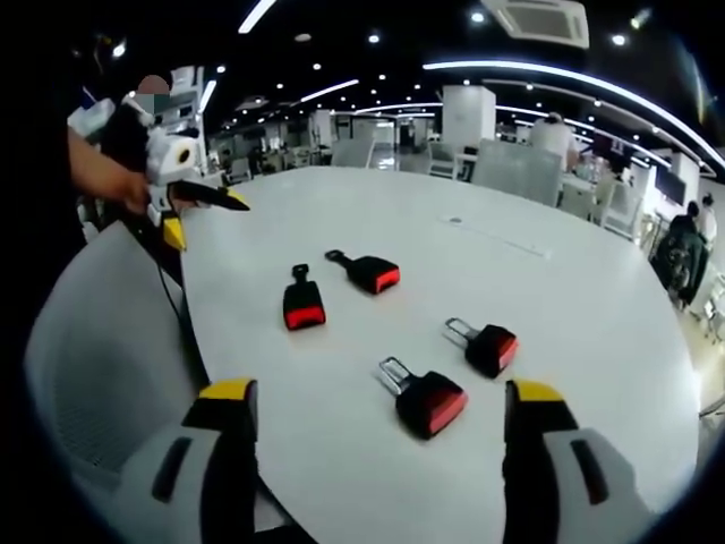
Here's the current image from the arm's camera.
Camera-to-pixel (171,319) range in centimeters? 26.7
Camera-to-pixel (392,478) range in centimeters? 13.8
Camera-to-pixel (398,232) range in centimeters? 52.0
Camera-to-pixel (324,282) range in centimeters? 36.4
